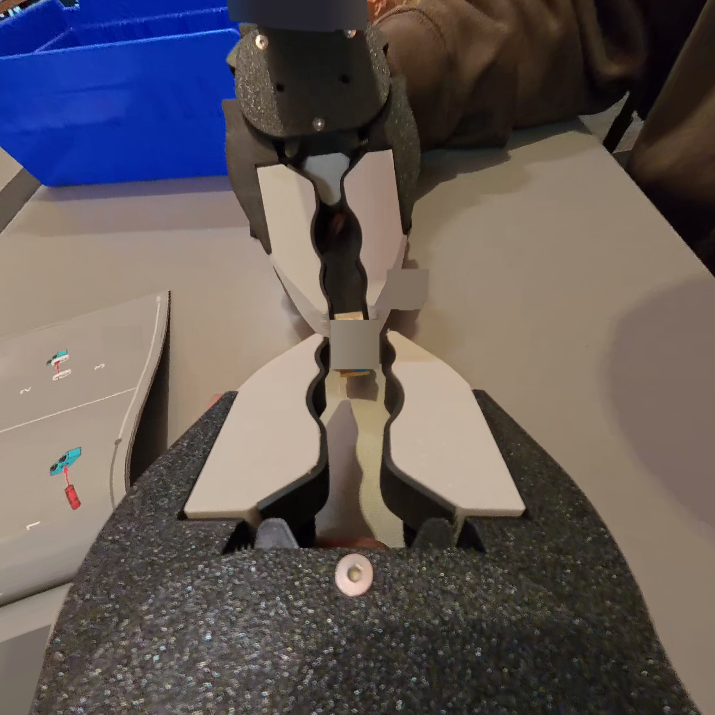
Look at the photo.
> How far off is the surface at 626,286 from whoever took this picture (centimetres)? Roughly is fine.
20 cm
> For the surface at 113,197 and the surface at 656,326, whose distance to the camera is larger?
the surface at 113,197
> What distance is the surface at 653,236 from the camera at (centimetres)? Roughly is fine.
22 cm
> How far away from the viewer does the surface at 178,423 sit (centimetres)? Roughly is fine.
18 cm
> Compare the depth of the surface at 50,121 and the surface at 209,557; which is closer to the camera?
the surface at 209,557
